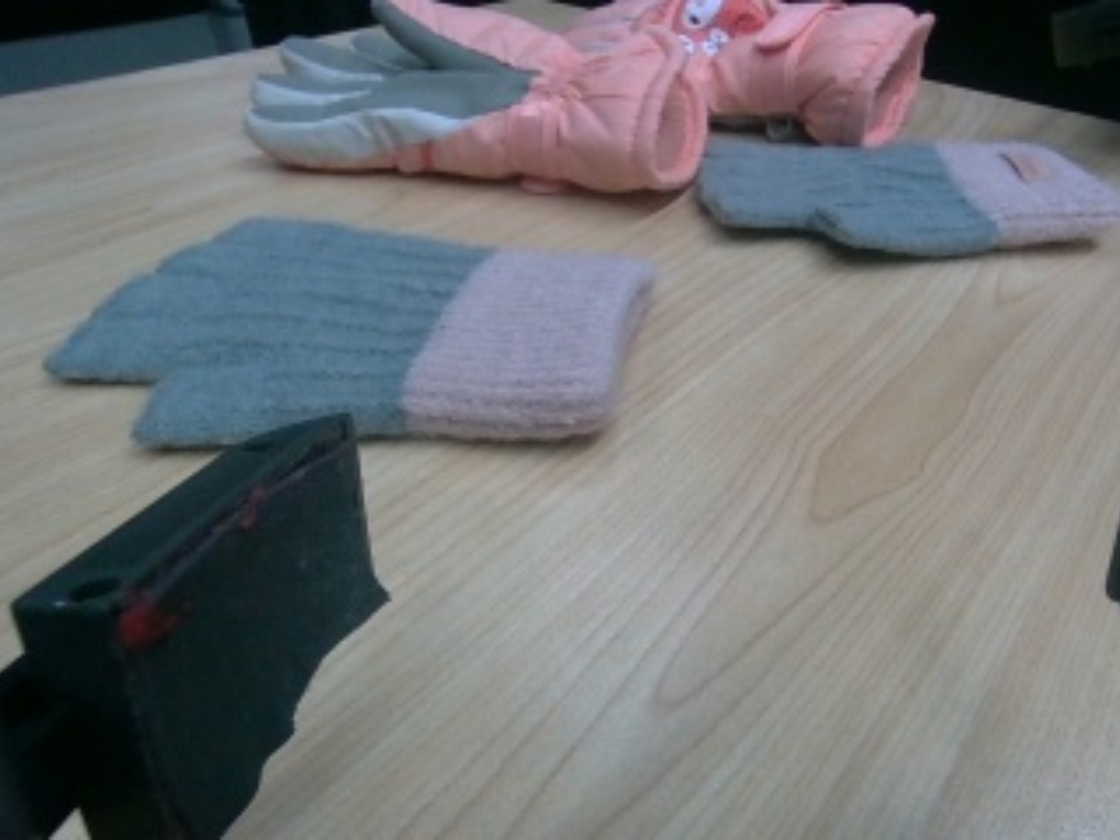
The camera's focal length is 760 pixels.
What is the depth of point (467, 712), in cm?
13.6
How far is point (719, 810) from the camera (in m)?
0.124
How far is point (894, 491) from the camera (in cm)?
18.4
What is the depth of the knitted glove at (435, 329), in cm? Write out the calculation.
Real span ≈ 15.7 cm
Edges: (71, 337), (634, 326)
Span in the image = √((634 - 71)² + (337 - 326)²) = 563 px
Depth = focal length × real span / span in the image = 760 × 15.7 / 563 = 21.2 cm
